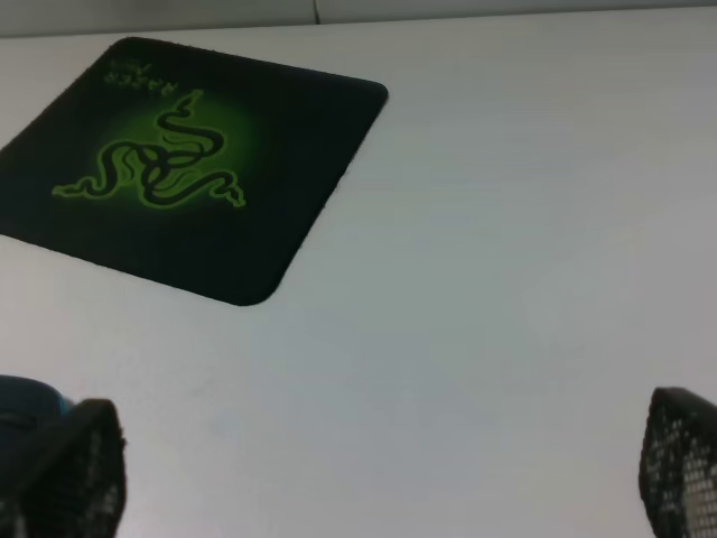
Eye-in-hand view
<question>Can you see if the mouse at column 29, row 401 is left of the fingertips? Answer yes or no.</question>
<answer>yes</answer>
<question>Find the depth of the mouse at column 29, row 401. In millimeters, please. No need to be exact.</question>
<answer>390 mm, roughly.</answer>
